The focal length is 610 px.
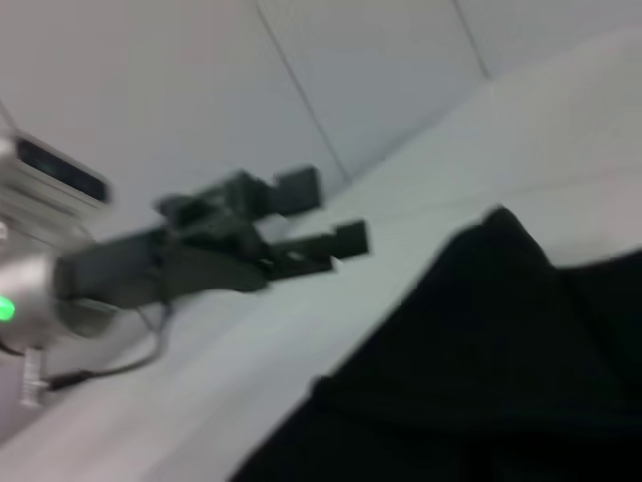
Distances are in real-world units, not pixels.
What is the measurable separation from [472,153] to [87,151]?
1.556 ft

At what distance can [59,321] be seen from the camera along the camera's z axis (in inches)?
14.42

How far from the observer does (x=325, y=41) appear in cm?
94.8

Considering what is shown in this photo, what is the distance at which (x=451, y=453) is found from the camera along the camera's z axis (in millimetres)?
266

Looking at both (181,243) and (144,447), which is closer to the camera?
(181,243)

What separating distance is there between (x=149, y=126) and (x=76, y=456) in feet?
1.46

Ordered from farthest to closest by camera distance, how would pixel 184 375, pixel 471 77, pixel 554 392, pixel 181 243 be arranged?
pixel 471 77
pixel 184 375
pixel 181 243
pixel 554 392

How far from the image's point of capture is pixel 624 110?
23.08 inches

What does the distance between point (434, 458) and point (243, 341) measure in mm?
308

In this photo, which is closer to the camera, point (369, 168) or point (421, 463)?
point (421, 463)

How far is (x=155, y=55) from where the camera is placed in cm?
80.9

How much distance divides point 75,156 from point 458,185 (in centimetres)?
46.4

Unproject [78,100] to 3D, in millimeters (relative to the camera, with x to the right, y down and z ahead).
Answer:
(-307, -175, 757)

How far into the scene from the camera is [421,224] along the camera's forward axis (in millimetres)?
592

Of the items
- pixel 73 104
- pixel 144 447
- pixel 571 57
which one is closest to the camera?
pixel 144 447

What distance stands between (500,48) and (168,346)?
2.577 feet

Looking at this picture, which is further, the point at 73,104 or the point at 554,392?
the point at 73,104

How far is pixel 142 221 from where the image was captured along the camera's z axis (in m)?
0.80

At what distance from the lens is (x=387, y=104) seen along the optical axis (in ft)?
3.34

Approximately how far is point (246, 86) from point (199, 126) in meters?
0.10

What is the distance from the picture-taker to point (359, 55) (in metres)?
0.98

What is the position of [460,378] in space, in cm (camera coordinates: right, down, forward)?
(6.7, 6.8, 30.6)

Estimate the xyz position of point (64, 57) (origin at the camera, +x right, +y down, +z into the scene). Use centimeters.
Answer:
(-32.0, -22.6, 74.8)
